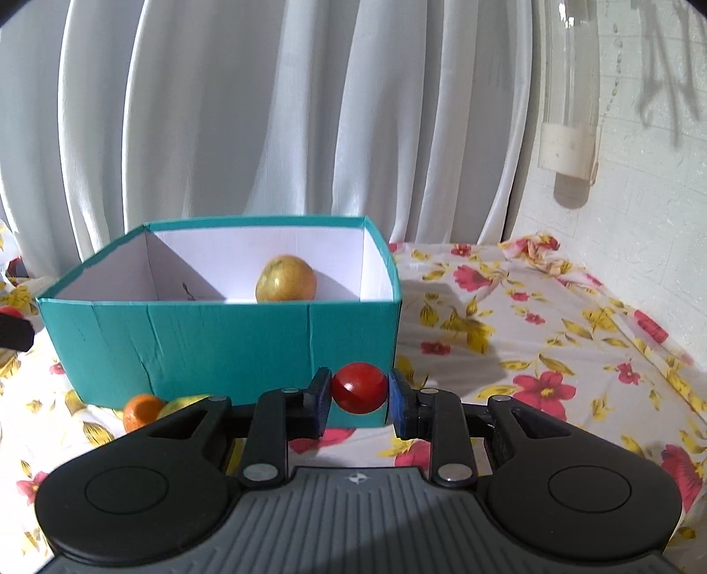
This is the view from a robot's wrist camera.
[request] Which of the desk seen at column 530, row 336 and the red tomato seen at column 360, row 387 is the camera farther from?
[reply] The desk.
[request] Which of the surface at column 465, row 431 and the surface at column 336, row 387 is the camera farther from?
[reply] The surface at column 336, row 387.
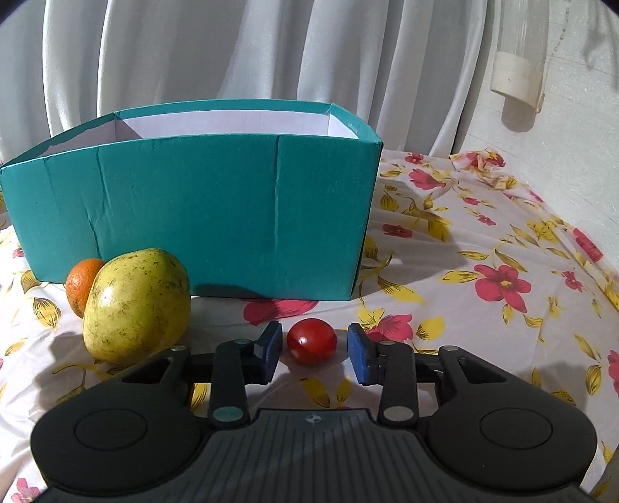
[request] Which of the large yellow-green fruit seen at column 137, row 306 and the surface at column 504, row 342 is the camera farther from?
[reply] The surface at column 504, row 342.
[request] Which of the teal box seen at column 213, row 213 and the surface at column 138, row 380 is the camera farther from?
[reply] The teal box seen at column 213, row 213.
